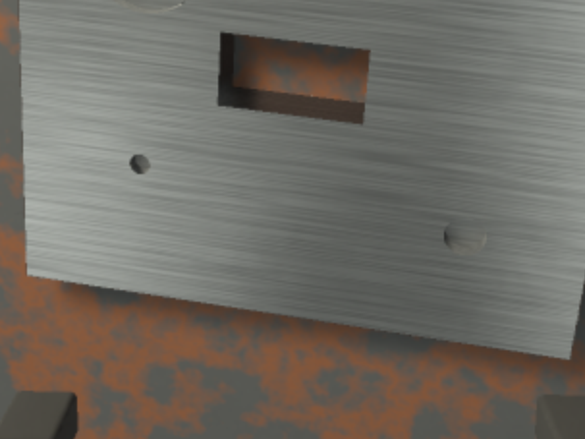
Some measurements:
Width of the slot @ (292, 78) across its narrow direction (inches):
1.1 in
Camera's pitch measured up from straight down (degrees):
28 deg
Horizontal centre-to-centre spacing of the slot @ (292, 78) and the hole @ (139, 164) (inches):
2.7 in
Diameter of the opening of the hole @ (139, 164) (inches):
0.3 in
